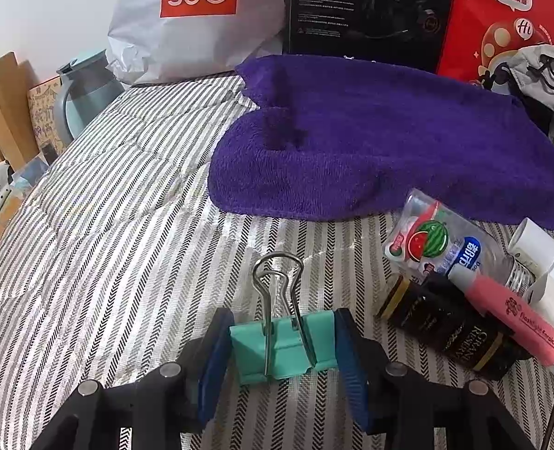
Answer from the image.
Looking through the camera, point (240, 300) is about 0.131 m away.
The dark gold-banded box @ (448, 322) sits 0.102 m from the camera.
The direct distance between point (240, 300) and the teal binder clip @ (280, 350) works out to 0.035 m.
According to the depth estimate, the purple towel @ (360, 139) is 0.213 m from the camera.
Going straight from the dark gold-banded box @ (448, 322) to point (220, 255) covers 0.117 m.
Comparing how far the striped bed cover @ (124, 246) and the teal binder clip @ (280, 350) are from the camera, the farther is the striped bed cover.
